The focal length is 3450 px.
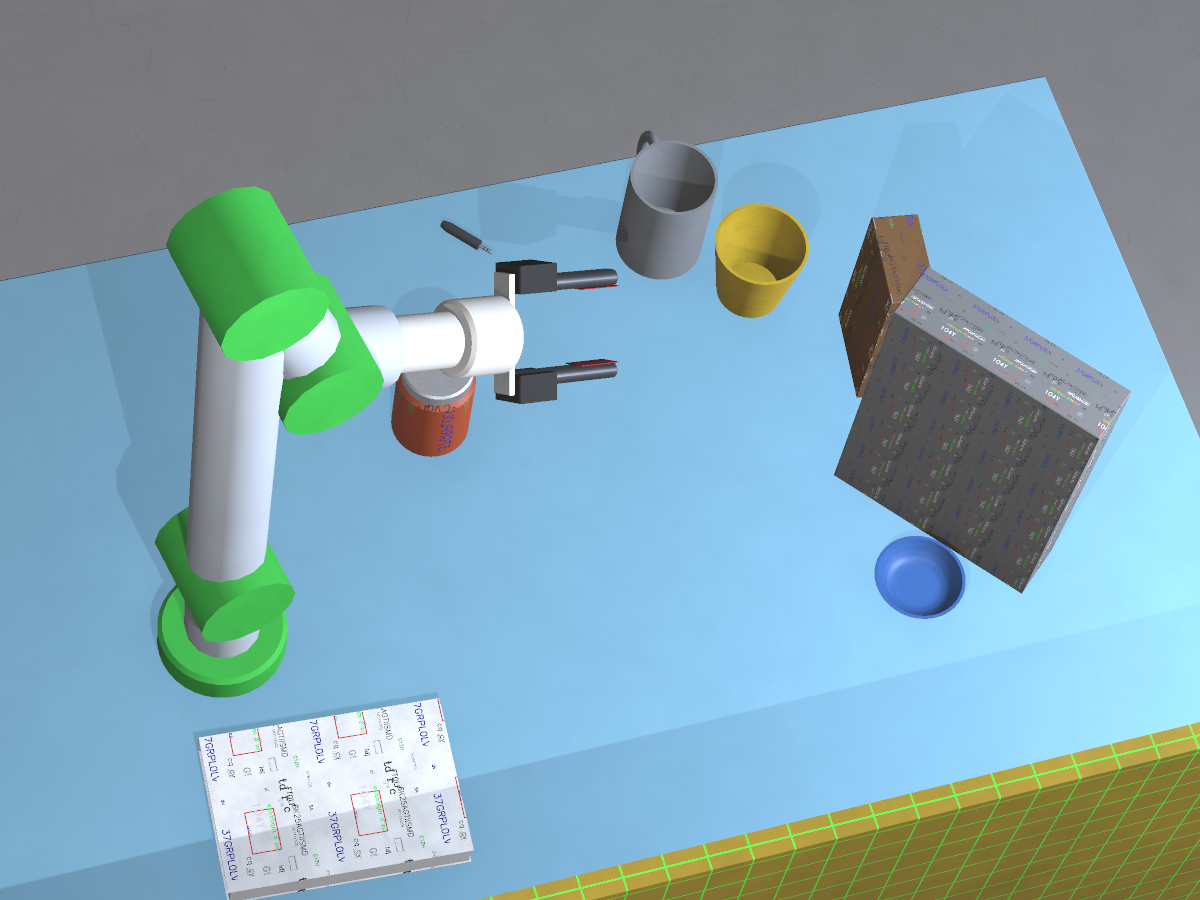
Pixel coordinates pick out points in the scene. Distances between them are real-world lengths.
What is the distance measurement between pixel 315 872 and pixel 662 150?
0.762m

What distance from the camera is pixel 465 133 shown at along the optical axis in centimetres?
405.4

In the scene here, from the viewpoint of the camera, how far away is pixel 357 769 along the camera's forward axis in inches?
116.53

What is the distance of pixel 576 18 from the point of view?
4152 mm

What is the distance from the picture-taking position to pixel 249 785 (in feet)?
9.651

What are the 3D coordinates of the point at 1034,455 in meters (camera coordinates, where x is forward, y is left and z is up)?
(2.962, -0.373, -0.005)

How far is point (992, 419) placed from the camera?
9.707 feet

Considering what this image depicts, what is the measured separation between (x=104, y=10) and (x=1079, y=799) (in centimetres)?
196.4

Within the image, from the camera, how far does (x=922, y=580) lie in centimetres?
313.6

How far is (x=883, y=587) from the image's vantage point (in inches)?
122.78

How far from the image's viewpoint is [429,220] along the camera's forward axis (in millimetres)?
3264

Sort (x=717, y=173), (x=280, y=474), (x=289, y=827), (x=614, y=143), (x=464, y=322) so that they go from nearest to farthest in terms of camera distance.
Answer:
(x=464, y=322) → (x=289, y=827) → (x=280, y=474) → (x=717, y=173) → (x=614, y=143)

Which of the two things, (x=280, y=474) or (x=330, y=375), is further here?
(x=280, y=474)

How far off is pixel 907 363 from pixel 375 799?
0.590 meters

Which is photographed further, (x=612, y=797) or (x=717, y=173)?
(x=717, y=173)

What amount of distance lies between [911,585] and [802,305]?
1.005 feet

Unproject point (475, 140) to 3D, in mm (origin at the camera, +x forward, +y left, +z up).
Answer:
(4051, 146, 364)
